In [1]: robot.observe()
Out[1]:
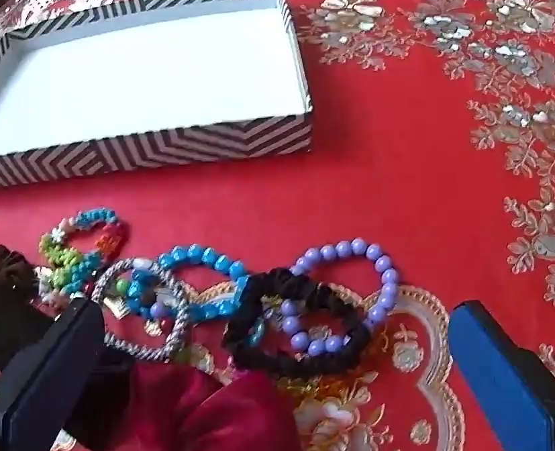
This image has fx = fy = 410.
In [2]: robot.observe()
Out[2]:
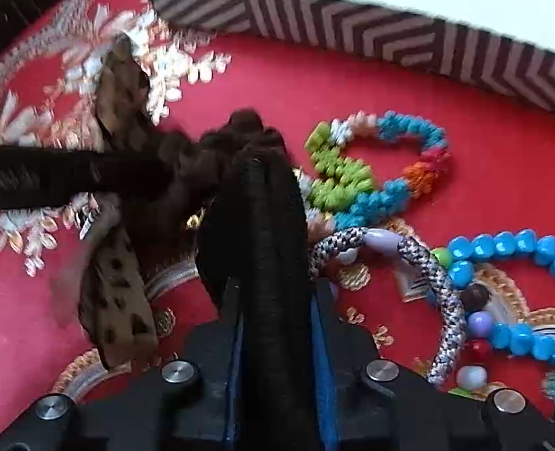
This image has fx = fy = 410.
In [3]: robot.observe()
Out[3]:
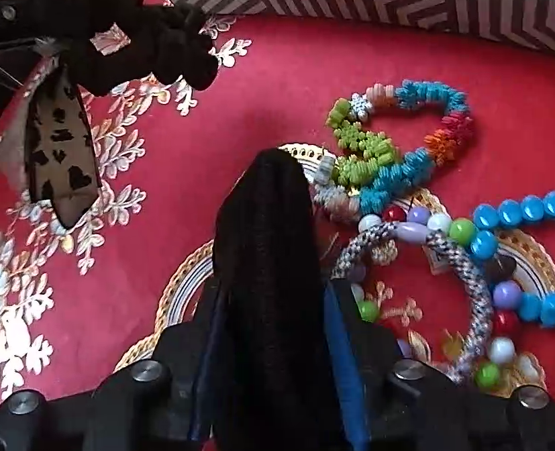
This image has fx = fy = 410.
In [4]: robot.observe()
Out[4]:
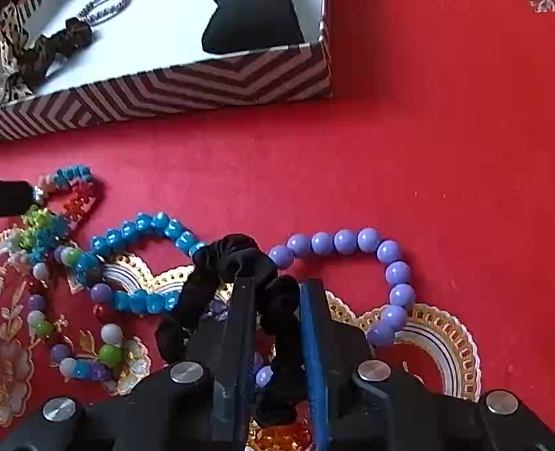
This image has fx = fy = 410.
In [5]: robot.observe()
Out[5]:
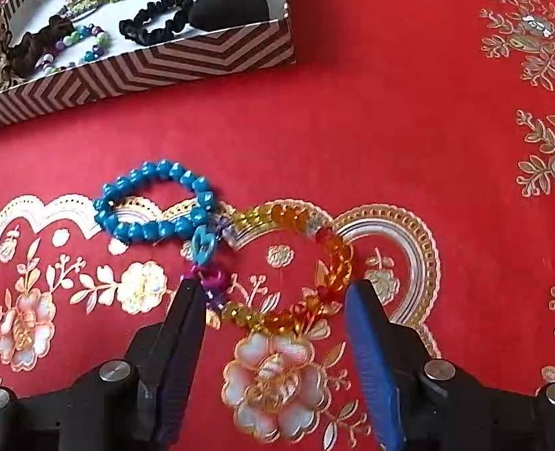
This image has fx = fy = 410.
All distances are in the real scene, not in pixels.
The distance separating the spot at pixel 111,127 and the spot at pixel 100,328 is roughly 13.7 cm.
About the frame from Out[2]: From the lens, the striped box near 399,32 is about 17.4 cm away.
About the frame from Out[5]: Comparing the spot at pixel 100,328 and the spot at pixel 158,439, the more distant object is the spot at pixel 100,328.
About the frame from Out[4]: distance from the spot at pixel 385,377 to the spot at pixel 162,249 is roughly 13.3 cm
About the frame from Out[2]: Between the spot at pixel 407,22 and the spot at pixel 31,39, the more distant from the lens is the spot at pixel 31,39.
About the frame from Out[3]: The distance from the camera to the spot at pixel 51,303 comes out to 21.1 cm.
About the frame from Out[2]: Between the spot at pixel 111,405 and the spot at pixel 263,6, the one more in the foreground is the spot at pixel 111,405.
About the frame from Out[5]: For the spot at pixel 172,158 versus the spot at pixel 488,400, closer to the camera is the spot at pixel 488,400.
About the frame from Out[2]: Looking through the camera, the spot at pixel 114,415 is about 7.0 cm away.
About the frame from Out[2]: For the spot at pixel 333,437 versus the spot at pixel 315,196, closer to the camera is the spot at pixel 333,437.
